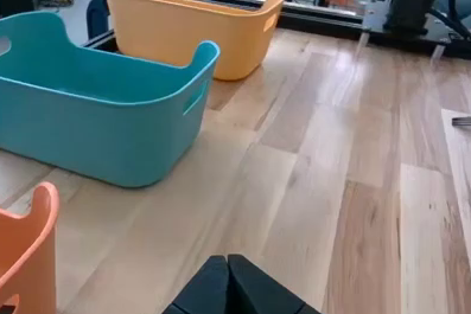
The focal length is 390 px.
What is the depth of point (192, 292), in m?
0.079
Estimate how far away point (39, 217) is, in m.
0.178
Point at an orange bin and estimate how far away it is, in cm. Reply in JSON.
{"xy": [164, 24], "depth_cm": 43.4}
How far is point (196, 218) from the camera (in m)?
0.271
